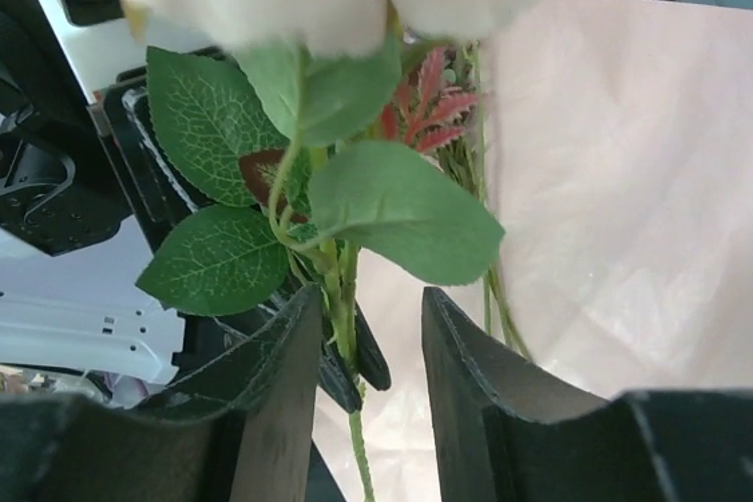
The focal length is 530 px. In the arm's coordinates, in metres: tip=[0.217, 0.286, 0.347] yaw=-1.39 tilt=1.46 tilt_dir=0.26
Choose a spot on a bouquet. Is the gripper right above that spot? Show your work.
Bouquet: at (329, 135)
Spot straight below the gripper: (633, 453)
Gap right in the image ~ 0.027 m, after correcting for the viewing angle (in raw pixels, the point is left of the landing spot)
Gap up in the image ~ 0.007 m
Image right, in the arm's axes = (cos(yaw), sin(yaw)) = (cos(-1.39), sin(-1.39)) = (0.180, -0.984)
Image up, in the arm's axes = (-sin(yaw), cos(yaw)) = (0.984, 0.180)
Move = gap right * image right + gap up * image up = 0.027 * (0.180, -0.984) + 0.007 * (0.984, 0.180) = (0.012, -0.025) m
Goal = tip + move = (0.217, 0.286) + (0.012, -0.025) = (0.229, 0.261) m
Length of the move = sqrt(0.012**2 + (-0.025)**2) = 0.028 m
Lined up (within 0.02 m)? 0.028 >= 0.02, so no
